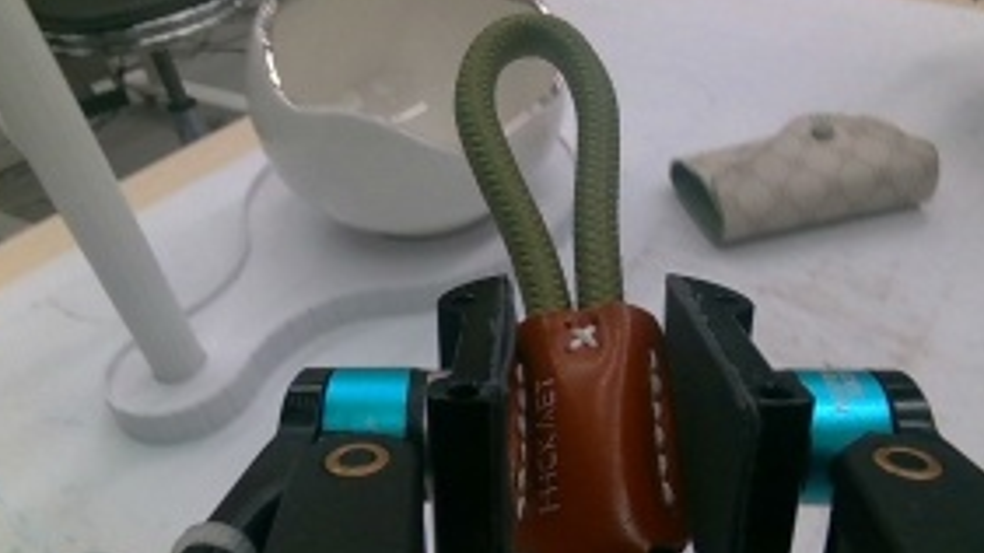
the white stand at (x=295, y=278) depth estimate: 331 millimeters
